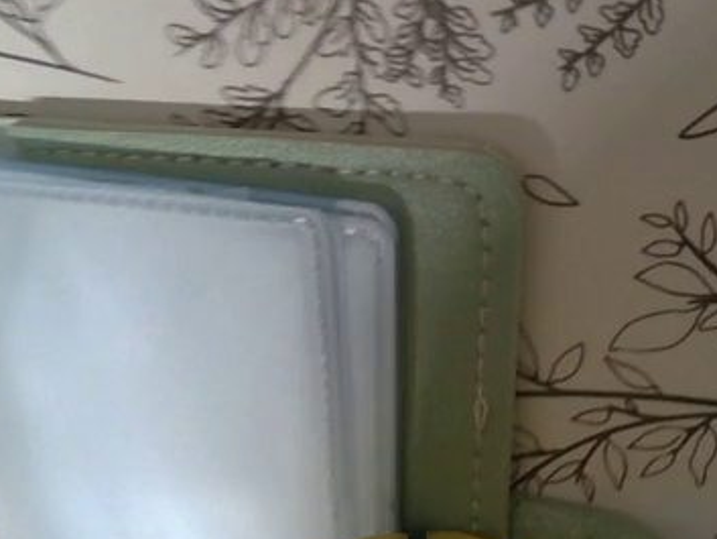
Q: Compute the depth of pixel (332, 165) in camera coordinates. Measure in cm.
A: Depth: 8.3 cm.
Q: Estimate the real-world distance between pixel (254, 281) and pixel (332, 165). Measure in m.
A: Close to 0.016 m.
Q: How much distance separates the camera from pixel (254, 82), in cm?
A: It's 8.3 cm away.
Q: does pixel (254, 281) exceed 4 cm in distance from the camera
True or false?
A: true
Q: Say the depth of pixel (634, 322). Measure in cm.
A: The depth is 7.9 cm.
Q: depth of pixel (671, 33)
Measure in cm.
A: Around 6.7 cm.
